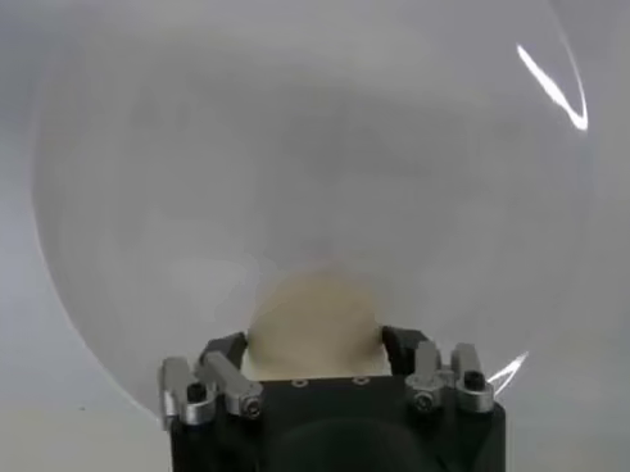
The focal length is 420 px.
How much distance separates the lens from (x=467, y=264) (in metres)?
0.269

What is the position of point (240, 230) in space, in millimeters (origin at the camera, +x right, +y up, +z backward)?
(-43, 3, -242)

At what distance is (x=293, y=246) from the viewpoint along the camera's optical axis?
0.249 metres

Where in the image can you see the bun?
[313, 322]

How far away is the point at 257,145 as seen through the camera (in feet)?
0.795

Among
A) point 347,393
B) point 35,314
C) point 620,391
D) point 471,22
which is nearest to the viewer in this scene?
point 347,393

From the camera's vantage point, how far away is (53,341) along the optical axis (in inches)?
8.96

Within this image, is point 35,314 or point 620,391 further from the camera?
point 620,391

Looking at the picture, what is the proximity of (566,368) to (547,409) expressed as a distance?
3.1cm

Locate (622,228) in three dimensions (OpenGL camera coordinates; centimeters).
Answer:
(21.2, 0.5, -30.0)

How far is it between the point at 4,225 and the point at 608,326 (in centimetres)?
39.0

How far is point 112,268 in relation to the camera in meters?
0.226

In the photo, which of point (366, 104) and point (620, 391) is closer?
point (366, 104)

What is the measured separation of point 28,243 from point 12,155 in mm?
48

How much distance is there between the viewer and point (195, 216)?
23.5cm

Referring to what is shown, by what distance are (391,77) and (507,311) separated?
16.3cm

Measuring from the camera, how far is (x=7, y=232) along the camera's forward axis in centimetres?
22.0

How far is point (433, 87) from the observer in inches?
10.19
